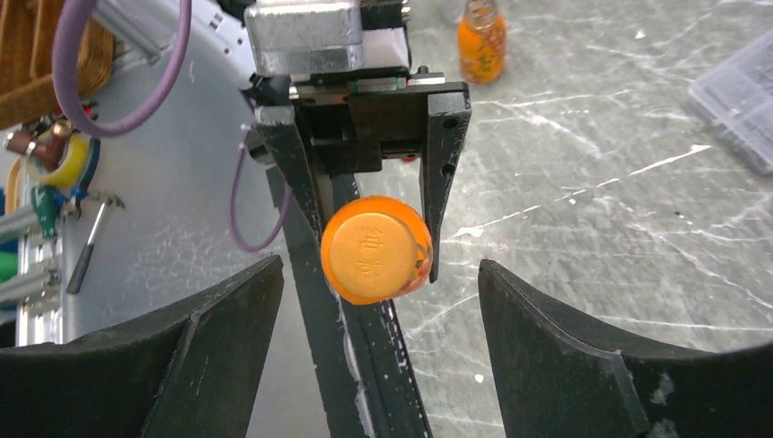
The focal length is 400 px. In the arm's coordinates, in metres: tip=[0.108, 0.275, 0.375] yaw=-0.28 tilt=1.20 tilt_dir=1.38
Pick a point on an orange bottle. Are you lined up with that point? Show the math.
Orange bottle: pixel (376, 242)
Where the gripper would land if lowered straight down: (393, 278)
Error right in the image ≈ -0.005 m
Error up in the image ≈ 0.015 m
Image right, in the arm's axes = (cos(yaw), sin(yaw)) = (cos(-0.28), sin(-0.28)) = (0.961, -0.276)
Image up, in the arm's axes = (-sin(yaw), cos(yaw)) = (0.276, 0.961)
Move = error right × image right + error up × image up = -0.005 × (0.961, -0.276) + 0.015 × (0.276, 0.961) = (-0.001, 0.016) m
New position = tip + move = (0.108, 0.275) + (-0.001, 0.016) = (0.107, 0.291) m
Length of the move = √((-0.001)² + 0.016²) = 0.016 m
Lined up (within 0.02 m)? 0.016 < 0.02, so yes
